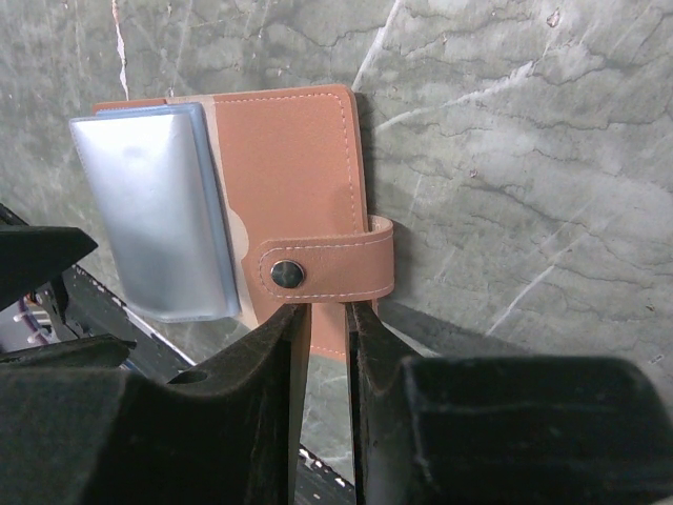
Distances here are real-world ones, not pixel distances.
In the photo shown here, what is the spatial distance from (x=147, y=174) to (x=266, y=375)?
124 millimetres

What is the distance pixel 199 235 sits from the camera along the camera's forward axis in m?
0.17

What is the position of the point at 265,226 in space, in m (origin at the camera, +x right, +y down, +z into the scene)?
(-0.030, -0.009, 0.157)

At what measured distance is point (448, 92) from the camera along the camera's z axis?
0.354 ft

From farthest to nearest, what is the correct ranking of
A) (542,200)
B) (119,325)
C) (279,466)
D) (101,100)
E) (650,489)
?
(119,325) → (101,100) → (542,200) → (279,466) → (650,489)

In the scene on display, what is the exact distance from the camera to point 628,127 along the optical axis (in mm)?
88

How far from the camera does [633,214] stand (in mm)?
93

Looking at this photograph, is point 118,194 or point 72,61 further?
point 72,61

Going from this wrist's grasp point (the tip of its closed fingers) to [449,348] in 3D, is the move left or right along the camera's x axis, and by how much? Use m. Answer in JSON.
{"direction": "right", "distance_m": 0.038}

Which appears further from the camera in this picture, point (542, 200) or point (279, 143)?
point (279, 143)

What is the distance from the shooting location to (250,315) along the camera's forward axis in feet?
0.63

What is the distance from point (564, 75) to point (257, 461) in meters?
0.10

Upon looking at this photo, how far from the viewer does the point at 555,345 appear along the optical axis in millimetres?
116

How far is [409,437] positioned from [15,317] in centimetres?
54.9

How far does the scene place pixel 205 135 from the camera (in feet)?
0.51

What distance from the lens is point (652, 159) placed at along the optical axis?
88 mm

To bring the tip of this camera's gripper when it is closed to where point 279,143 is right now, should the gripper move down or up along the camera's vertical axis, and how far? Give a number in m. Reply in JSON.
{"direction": "up", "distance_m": 0.053}

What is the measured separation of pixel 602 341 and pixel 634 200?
3.9 centimetres

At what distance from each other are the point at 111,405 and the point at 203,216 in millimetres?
145

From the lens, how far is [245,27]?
0.459 feet

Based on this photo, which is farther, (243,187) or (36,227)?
(36,227)

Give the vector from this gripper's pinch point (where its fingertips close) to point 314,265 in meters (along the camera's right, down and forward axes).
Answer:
(-0.006, -0.012, -0.027)

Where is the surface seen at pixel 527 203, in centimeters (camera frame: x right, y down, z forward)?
(4.7, -1.2, 10.6)

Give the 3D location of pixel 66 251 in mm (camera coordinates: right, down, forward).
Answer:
(-136, 1, 200)

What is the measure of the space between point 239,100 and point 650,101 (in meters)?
0.12

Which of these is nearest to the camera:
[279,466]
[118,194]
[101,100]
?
[279,466]

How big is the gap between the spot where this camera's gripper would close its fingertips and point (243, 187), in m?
0.05
